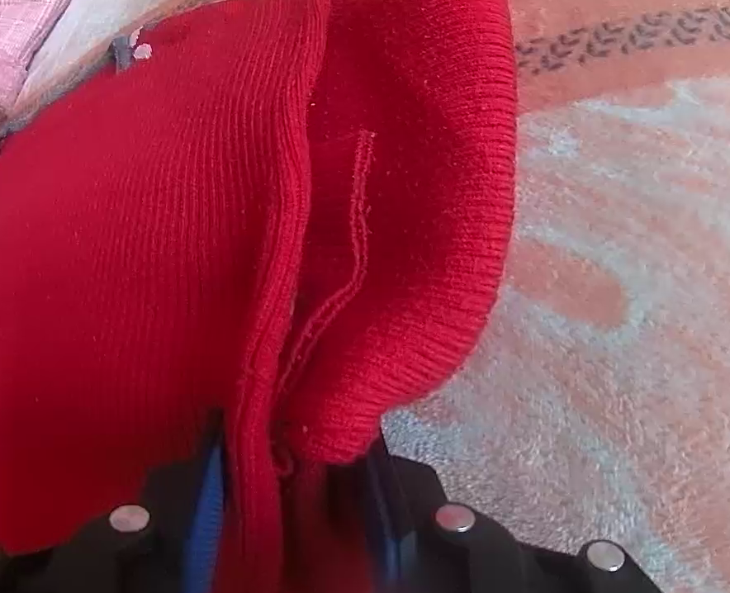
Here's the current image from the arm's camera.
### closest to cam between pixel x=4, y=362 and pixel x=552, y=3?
pixel x=552, y=3

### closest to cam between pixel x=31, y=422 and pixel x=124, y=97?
pixel x=31, y=422

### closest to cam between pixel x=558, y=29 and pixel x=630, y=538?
pixel x=630, y=538

